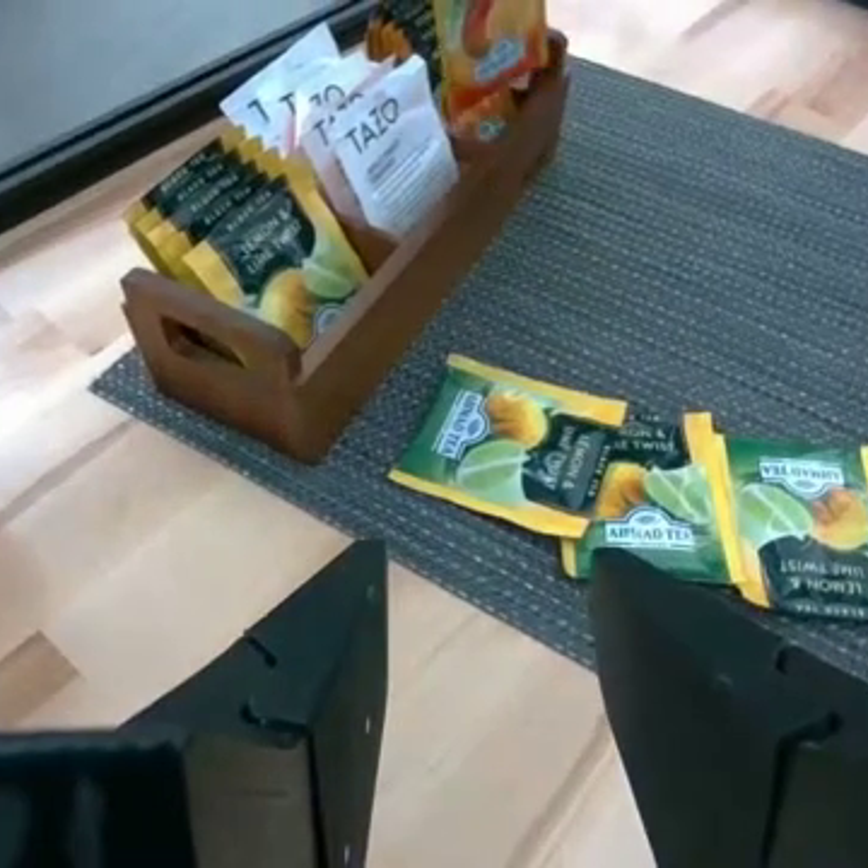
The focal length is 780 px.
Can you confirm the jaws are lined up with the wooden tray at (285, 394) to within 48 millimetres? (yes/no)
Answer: No.
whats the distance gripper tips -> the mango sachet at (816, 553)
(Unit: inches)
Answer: 8.6 inches.
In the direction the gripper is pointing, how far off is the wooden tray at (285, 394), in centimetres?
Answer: 16.4 centimetres.
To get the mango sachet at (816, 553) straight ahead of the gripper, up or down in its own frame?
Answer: Down.
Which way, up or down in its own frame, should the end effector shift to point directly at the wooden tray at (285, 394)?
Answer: Down.
